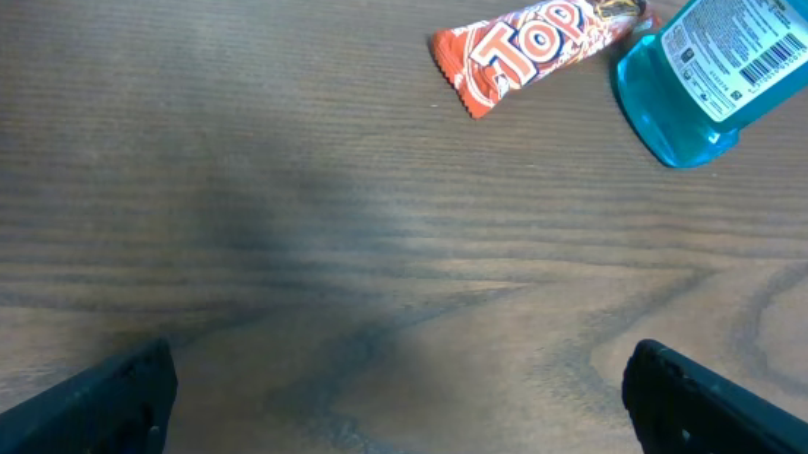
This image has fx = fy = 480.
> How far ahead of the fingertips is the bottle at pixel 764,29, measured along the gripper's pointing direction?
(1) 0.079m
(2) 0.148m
(2)
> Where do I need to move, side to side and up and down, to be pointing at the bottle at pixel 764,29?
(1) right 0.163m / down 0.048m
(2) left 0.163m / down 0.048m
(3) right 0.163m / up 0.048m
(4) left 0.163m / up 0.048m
(3)
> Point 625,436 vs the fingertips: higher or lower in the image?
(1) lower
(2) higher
(1)
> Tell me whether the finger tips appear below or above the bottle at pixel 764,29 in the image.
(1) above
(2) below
(2)
